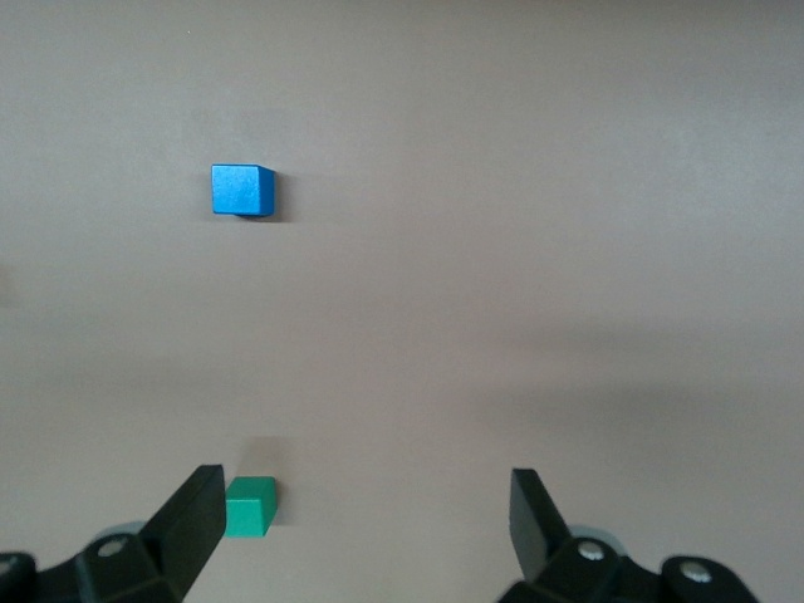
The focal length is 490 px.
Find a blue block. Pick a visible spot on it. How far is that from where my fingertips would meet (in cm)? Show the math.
Where the fingertips would meet: pixel (373, 480), depth ≈ 16.4 cm
Blue block: pixel (241, 185), depth ≈ 47.9 cm
Forward = object depth - fingertip depth = 47.9 - 16.4 = 31.5 cm
Right of the fingertips ≈ -15.1 cm
Down from the fingertips ≈ -17.7 cm
Total distance = √(forward² + right² + down²) = √(31.5² + (-15.1)² + (-17.7)²) = 39.2 cm
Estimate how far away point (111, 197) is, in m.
0.539
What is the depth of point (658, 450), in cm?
57.3
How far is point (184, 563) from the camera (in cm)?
12.2
